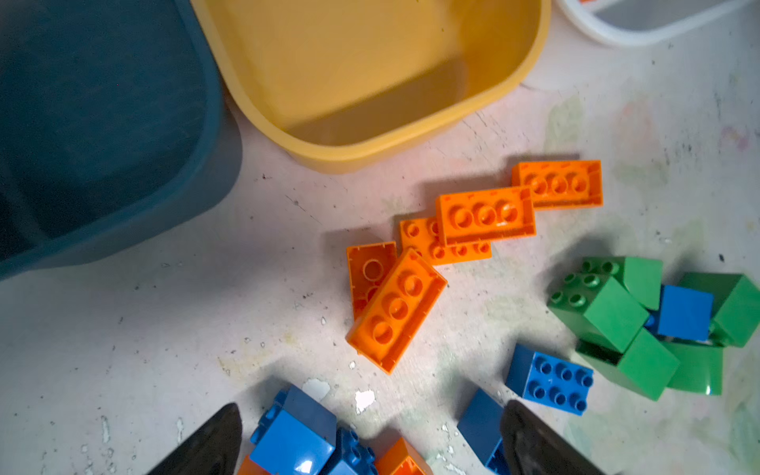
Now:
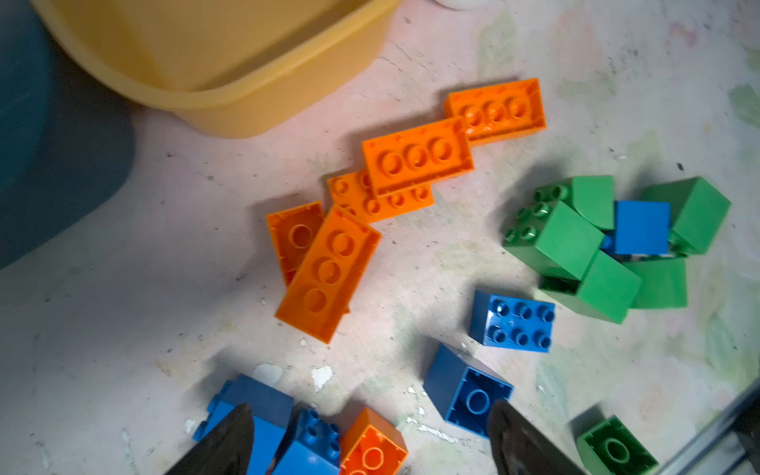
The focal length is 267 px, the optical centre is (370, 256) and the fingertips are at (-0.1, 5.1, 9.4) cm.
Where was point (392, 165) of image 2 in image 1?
[462, 219]
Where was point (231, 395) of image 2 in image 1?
[287, 404]
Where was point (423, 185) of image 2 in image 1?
[487, 241]
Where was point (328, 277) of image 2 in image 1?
[394, 312]
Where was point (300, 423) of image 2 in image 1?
[343, 442]
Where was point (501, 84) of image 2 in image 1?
[566, 160]
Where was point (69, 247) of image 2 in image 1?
[164, 245]
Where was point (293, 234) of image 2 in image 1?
[365, 266]
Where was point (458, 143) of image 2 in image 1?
[523, 209]
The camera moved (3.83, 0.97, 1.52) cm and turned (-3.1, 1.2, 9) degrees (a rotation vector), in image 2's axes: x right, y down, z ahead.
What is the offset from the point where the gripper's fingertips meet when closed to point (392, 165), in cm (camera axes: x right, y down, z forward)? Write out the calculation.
Same point in image 1: (462, 219)
Lens distortion: small
Corrected for the turn = (462, 219) rotated by (3.1, -1.2, -9) degrees = (449, 191)
Parallax in x = 449 - 392 = 57 px
Pixels from centre = 449 - 370 = 79 px
Depth = (focal length * move right - pixels from centre * move ahead) / parallax = (267 * 3.83 - 79 * 1.52) / 57 = (1022.61 - 120.08) / 57 = 902.53 / 57 = 15.8 cm
Right of the camera ~ 1.3 cm
Down from the camera ~ -5.0 cm
Offset = (right, down, depth) - fingertips = (1.3, -5.0, 15.8) - (-0.1, 5.1, 9.4) = (1.4, -10.1, 6.4) cm
Between the fingers? no
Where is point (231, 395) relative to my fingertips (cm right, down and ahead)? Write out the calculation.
Same point in image 1: (287, 404)
Lens distortion: small
Corrected for the turn = (287, 404) rotated by (3.1, -1.2, -9) degrees = (306, 398)
Parallax in x = 306 - 231 = 75 px
Pixels from centre = 306 - 370 = -64 px
Depth = (focal length * move right - pixels from centre * move ahead) / parallax = (267 * 3.83 - (-64) * 1.52) / 75 = (1022.61 - (-97.28)) / 75 = 1119.89 / 75 = 14.9 cm
Right of the camera ~ -7.7 cm
Down from the camera ~ 7.2 cm
Offset = (right, down, depth) - fingertips = (-7.7, 7.2, 14.9) - (-0.1, 5.1, 9.4) = (-7.6, 2.1, 5.5) cm
Between the fingers? no
